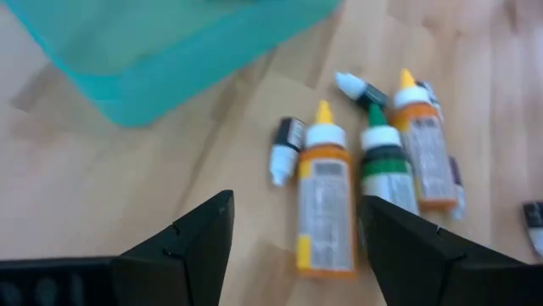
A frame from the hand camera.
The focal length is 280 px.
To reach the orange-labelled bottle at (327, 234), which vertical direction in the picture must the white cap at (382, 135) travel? down
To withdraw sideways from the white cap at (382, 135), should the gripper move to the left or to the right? left
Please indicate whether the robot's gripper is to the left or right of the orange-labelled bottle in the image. left
